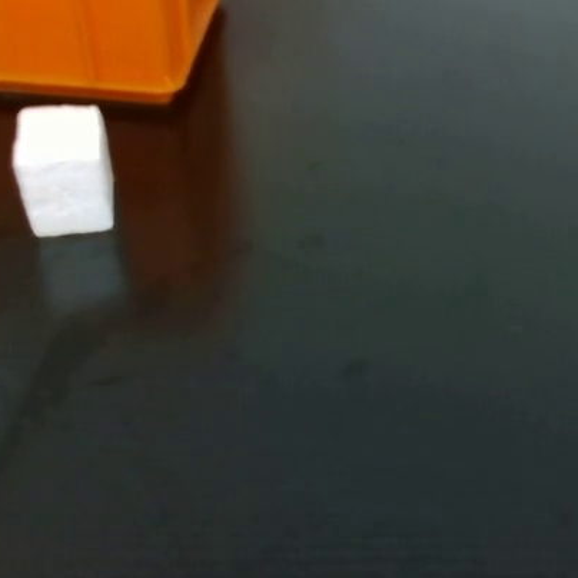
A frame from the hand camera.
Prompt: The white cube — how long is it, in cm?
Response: 4.7 cm.

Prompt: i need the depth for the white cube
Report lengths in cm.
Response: 30.4 cm.

